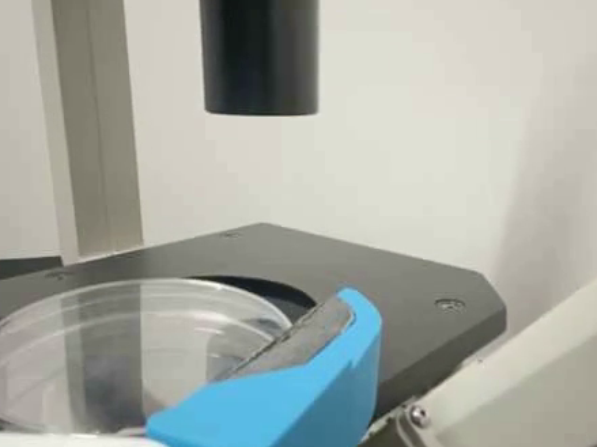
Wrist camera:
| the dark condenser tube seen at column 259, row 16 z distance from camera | 21.6 centimetres. |
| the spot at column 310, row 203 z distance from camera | 50.7 centimetres. |
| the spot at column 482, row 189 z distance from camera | 40.3 centimetres. |
